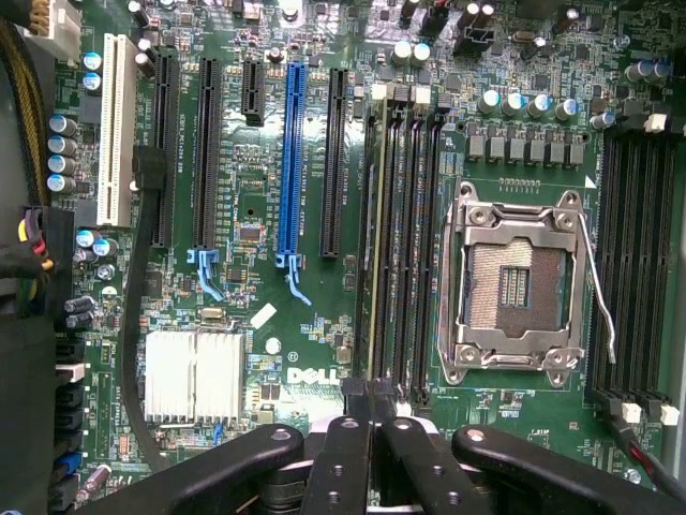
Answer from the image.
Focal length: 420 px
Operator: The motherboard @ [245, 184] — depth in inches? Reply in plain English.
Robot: Roughly 8.2 inches from the viewpoint.
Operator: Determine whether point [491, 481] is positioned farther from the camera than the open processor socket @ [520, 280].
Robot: No
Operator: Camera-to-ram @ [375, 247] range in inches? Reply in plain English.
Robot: 8.0 inches from the camera.
